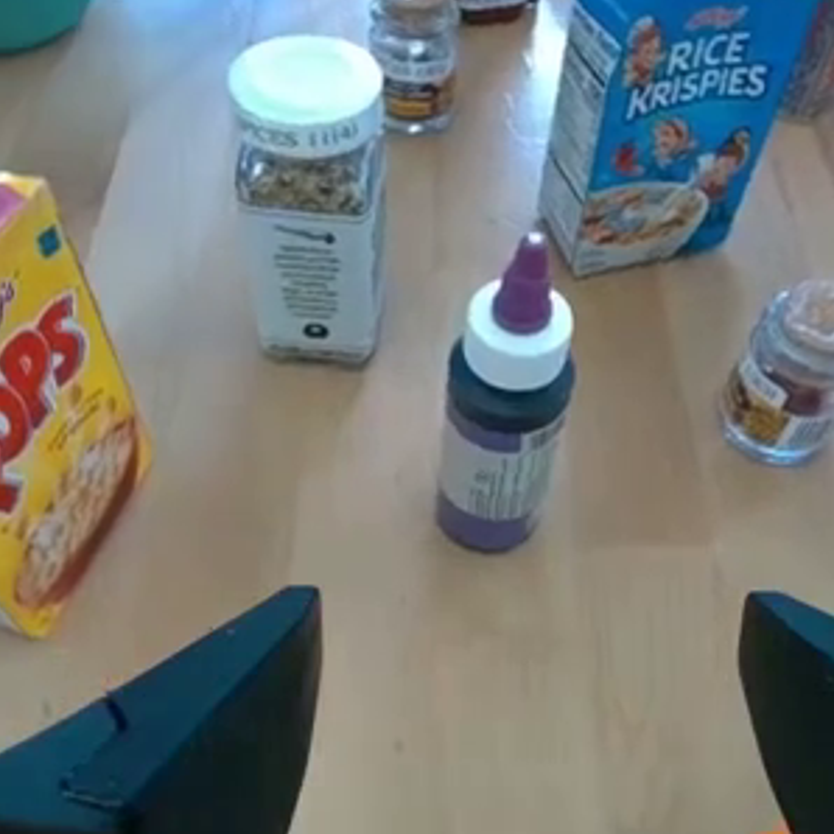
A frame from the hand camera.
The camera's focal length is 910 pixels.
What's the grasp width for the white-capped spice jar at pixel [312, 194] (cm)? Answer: 5
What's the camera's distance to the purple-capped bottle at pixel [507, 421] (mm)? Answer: 244
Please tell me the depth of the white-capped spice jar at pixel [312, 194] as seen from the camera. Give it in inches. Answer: 11
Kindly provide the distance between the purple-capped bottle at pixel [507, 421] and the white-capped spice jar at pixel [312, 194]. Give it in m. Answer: 0.10
